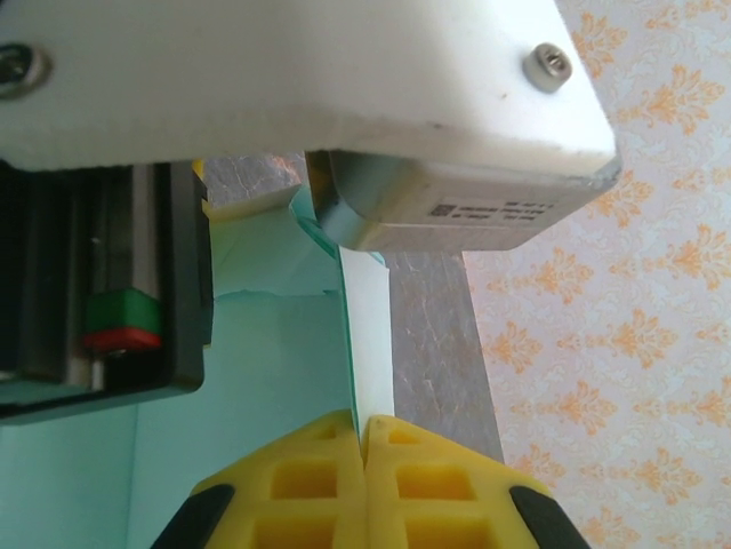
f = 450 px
Does point (190, 18) appear deeper in the image than point (629, 33)? Return JSON. -> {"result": false}
what is distance of point (8, 160) to the camera
Use mm. Return JSON. -> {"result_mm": 41}
How far is point (299, 90) from where the picture was taken (mm)? Return JSON. -> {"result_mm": 43}
camera to point (210, 285) longer than camera to point (94, 463)? Return JSON. -> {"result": false}
dist point (629, 33) to point (299, 90) (mm)? Return JSON. -> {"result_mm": 478}
